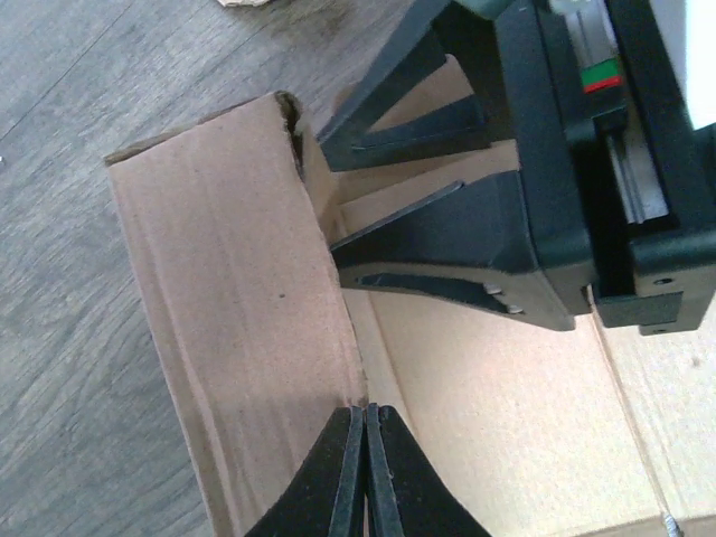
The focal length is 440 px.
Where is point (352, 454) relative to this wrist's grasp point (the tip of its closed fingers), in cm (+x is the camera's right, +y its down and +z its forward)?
(-0.2, -0.6, -2.5)

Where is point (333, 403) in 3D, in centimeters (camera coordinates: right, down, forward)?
(-0.7, 3.0, 10.0)

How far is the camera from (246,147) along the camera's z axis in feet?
0.351

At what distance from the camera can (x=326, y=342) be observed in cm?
10.2

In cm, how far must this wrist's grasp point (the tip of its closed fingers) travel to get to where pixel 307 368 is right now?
2.0

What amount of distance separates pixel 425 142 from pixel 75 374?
0.755 ft

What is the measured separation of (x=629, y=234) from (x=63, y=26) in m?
0.354

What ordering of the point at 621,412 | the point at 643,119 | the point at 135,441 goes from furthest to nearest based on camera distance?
the point at 135,441, the point at 621,412, the point at 643,119

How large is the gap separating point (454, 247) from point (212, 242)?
0.058 meters

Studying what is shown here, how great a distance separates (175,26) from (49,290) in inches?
6.92

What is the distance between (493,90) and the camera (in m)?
0.137

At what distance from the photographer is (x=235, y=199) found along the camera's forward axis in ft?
0.350

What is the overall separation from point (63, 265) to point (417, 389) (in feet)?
0.717

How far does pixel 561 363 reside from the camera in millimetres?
192

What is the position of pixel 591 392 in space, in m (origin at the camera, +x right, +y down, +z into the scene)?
(0.099, 0.052, 0.189)

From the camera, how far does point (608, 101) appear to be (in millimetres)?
77

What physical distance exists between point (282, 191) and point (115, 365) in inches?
7.60

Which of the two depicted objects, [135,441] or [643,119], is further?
[135,441]

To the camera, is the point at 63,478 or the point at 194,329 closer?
the point at 194,329

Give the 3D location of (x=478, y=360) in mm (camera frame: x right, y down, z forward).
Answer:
(52, 39, 195)

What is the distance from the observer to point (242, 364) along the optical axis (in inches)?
4.14

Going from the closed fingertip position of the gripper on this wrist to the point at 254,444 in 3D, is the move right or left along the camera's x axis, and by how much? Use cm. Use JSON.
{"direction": "left", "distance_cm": 2.6}

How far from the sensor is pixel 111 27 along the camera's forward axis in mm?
274

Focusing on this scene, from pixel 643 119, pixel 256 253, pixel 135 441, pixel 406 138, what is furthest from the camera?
pixel 135 441

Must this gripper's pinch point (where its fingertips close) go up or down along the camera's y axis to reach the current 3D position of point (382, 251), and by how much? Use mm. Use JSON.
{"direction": "up", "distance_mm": 40}

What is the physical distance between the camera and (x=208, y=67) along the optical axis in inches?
10.03

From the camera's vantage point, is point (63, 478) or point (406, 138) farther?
point (63, 478)
